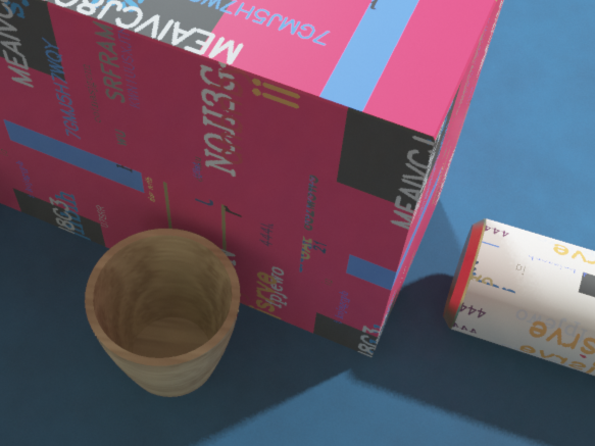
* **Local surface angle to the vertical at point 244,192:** 0°
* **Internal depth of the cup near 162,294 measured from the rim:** 5.8 cm
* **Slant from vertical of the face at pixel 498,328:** 12°
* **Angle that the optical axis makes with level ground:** 57°
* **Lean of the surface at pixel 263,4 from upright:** 90°
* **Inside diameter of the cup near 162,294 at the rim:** 5.8 cm
